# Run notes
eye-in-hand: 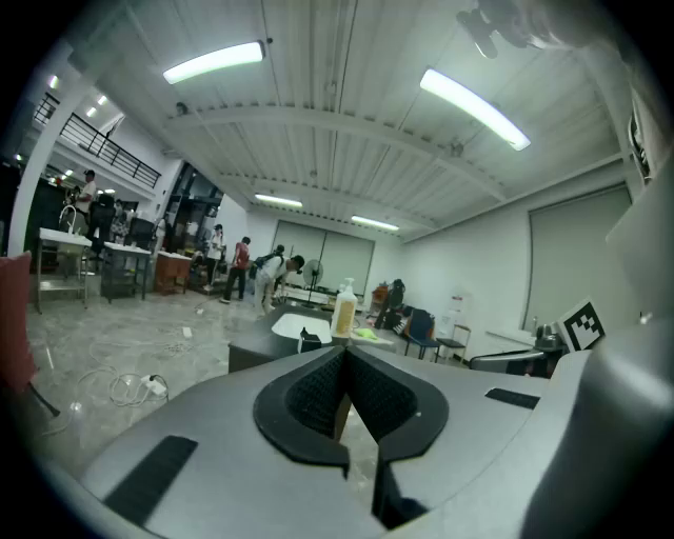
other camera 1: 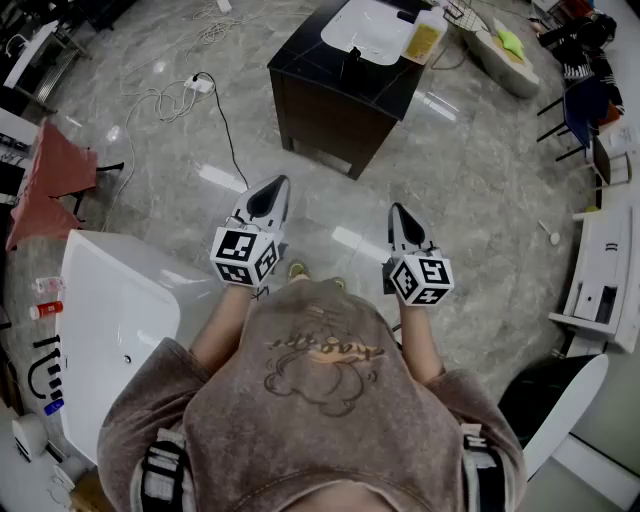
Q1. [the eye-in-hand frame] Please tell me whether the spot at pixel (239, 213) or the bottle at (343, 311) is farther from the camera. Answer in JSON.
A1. {"value": "spot at pixel (239, 213)"}

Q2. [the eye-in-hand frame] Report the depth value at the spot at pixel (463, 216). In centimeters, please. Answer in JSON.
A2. {"value_cm": 267}

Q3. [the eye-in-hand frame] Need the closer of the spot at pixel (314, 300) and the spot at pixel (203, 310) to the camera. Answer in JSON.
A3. {"value": "spot at pixel (203, 310)"}

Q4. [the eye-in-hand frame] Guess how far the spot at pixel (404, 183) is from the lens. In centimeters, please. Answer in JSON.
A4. {"value_cm": 255}

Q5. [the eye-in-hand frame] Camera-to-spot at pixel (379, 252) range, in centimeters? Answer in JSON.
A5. {"value_cm": 519}

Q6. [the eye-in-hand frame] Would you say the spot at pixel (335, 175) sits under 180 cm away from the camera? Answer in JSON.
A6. {"value": false}

